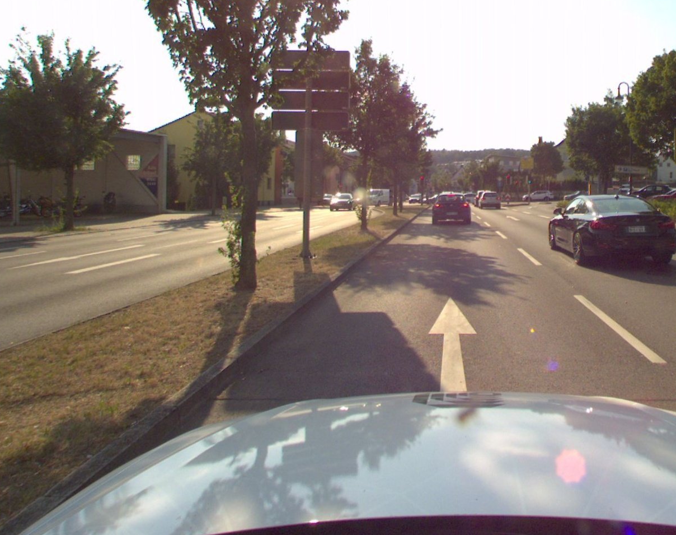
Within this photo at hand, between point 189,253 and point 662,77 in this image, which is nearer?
point 189,253

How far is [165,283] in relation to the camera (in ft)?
32.8

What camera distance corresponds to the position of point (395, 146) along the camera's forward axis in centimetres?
2001

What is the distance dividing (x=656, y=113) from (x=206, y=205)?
115ft

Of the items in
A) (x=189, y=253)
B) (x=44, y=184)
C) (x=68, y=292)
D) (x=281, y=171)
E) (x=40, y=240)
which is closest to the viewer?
(x=68, y=292)

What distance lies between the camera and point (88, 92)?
2254 centimetres

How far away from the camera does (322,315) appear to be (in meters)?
6.88

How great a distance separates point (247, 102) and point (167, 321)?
300 cm

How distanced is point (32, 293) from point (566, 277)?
850cm

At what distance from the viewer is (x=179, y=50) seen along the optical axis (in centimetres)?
714

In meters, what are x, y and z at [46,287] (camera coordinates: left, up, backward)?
(4.59, -0.23, -10.18)

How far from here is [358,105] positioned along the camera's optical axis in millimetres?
17572

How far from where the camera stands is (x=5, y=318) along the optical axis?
25.7ft

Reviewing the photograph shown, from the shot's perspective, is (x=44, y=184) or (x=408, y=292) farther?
(x=44, y=184)

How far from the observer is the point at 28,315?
310 inches

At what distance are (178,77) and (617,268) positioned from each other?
793 centimetres

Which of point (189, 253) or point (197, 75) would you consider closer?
point (197, 75)

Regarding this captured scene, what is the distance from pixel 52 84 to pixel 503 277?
19.0m

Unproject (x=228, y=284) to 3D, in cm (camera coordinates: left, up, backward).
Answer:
(153, -21, -874)

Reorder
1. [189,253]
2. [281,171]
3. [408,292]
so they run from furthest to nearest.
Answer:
1. [281,171]
2. [189,253]
3. [408,292]

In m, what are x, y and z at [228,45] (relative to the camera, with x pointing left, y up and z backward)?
(1.44, 2.94, -7.40)

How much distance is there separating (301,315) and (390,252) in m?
6.87

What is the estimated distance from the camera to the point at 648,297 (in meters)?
6.82
